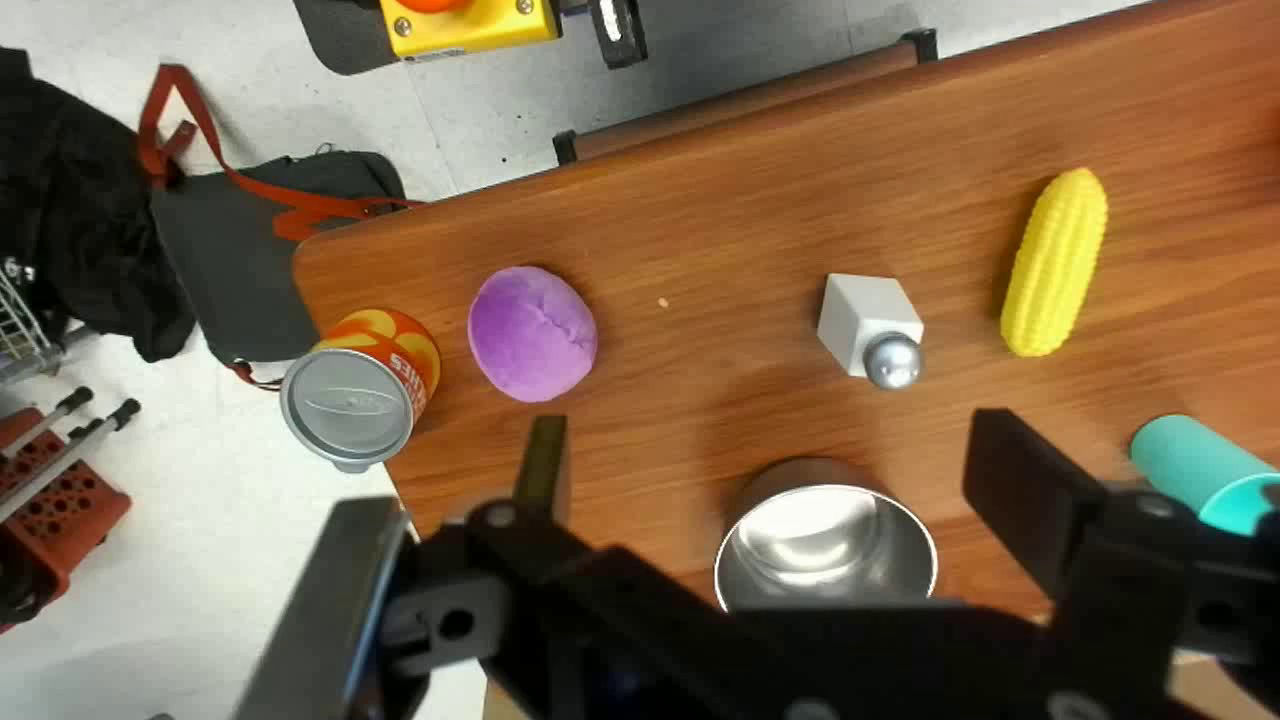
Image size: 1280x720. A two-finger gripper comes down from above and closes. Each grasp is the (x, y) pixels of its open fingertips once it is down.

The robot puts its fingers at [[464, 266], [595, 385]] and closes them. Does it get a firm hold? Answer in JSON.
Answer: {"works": true}

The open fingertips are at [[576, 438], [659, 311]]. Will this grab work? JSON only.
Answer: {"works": false, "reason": "misses"}

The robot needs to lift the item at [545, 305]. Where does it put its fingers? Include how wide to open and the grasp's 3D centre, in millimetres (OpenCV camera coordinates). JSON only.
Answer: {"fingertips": [[457, 289], [614, 361]], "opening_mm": 86, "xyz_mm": [-52, -18, 369]}

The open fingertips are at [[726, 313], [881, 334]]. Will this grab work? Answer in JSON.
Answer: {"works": false, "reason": "finger_hits_object"}

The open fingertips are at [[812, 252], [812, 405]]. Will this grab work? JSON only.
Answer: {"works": false, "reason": "misses"}

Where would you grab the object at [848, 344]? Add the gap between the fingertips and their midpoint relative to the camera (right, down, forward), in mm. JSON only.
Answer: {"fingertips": [[818, 373], [938, 307]], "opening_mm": 60, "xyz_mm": [108, -9, 334]}

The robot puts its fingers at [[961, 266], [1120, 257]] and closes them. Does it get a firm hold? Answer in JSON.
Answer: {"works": true}

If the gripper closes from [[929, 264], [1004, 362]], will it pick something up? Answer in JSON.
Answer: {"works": false, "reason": "slips"}

